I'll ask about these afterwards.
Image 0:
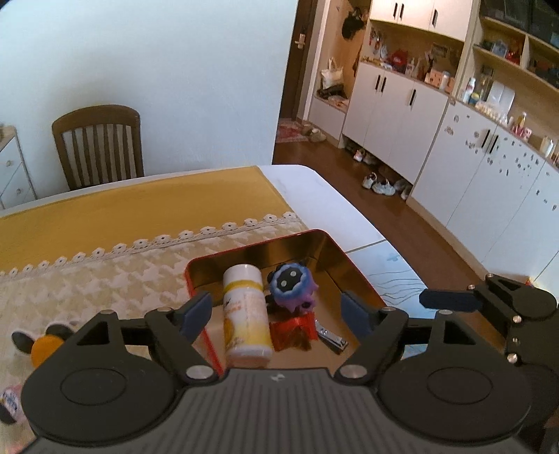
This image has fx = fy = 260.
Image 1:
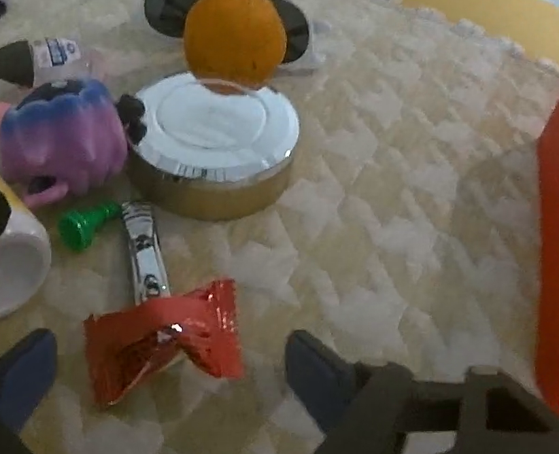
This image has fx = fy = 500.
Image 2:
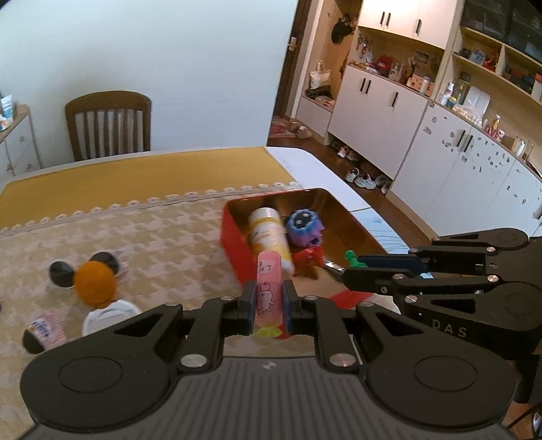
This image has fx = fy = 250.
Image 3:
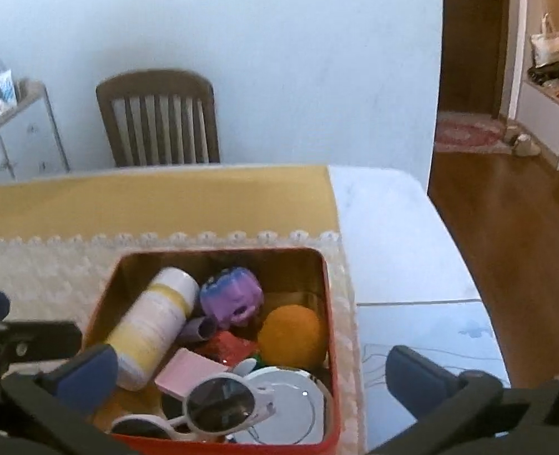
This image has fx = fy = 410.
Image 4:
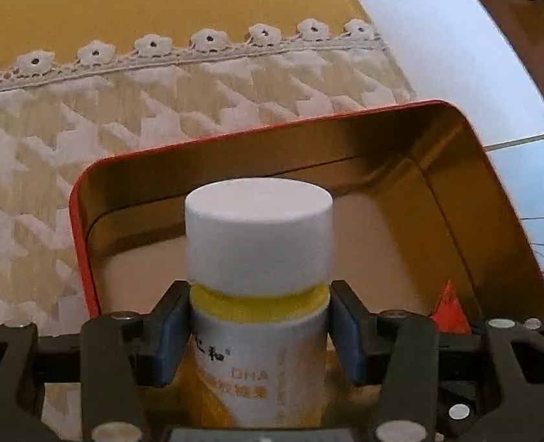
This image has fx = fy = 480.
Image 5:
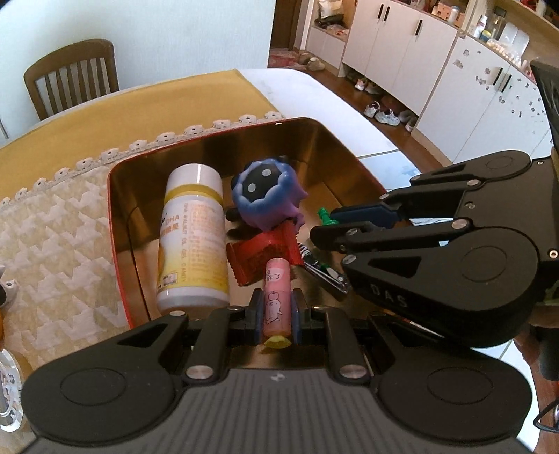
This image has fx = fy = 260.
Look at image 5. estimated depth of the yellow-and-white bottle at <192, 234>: 0.15 m.
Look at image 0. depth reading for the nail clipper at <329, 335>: 0.27 m.
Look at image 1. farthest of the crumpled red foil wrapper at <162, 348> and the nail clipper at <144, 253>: The nail clipper.
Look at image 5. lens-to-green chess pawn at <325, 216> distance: 0.19 m.
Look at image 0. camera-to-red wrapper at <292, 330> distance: 0.26 m.
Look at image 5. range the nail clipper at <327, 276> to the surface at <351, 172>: 0.09 m.
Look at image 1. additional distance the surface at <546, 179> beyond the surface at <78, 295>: 0.07 m.
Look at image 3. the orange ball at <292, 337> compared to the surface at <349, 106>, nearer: The orange ball at <292, 337>.
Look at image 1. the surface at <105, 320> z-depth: 0.15 m.
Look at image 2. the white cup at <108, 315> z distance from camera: 0.22 m.
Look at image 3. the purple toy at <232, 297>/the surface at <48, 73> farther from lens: The surface at <48, 73>.
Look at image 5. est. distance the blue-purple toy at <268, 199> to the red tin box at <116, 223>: 0.10 m.
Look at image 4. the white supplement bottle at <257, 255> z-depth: 0.12 m.
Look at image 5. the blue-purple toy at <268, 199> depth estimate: 0.17 m.
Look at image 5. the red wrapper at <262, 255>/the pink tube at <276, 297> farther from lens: The red wrapper.
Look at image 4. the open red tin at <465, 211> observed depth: 0.23 m.
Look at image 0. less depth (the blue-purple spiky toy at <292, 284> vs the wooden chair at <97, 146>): The blue-purple spiky toy.
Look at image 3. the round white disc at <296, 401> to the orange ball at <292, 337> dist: 0.05 m.
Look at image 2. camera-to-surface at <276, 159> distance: 0.59 m.
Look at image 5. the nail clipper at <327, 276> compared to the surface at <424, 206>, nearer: The surface at <424, 206>.
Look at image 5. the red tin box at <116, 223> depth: 0.14 m.
